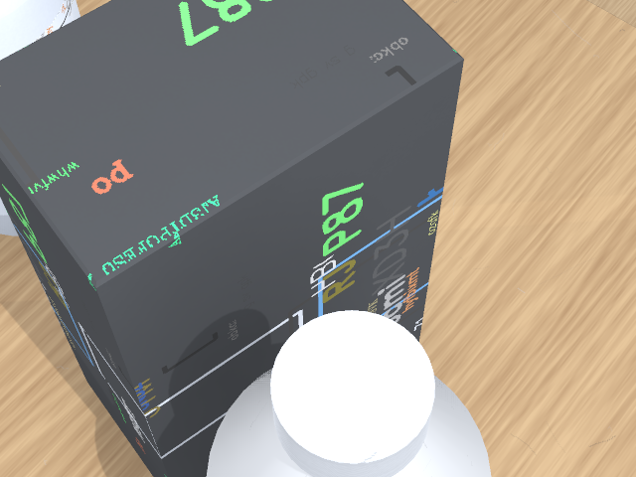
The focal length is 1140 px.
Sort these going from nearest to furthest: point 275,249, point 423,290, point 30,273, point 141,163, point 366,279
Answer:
1. point 141,163
2. point 275,249
3. point 366,279
4. point 423,290
5. point 30,273

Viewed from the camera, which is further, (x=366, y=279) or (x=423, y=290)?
(x=423, y=290)

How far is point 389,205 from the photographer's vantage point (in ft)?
0.941

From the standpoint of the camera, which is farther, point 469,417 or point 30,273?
point 30,273

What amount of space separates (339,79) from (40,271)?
110mm

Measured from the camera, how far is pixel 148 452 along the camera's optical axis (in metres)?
0.340

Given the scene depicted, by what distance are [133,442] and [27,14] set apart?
0.453ft

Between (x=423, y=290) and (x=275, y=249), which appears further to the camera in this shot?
(x=423, y=290)

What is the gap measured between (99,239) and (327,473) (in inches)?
2.63

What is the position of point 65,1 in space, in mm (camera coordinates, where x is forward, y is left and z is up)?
(356, 79, 74)

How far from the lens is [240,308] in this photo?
0.906ft

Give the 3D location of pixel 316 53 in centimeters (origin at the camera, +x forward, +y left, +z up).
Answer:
(25.5, 0.0, 4.1)

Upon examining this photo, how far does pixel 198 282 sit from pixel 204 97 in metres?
0.041

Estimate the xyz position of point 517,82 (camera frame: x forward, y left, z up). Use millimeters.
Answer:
(459, -80, 62)

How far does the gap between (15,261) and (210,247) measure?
197 millimetres

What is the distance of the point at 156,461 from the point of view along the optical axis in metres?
0.333

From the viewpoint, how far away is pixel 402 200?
0.951 ft

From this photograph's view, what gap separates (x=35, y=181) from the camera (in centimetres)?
23.8

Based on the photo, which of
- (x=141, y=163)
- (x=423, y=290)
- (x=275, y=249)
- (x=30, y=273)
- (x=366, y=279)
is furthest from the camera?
(x=30, y=273)

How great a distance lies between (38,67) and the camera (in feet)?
0.832

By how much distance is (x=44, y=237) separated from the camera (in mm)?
255

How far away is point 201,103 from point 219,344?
0.215 feet

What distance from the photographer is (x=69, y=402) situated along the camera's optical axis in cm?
39.2
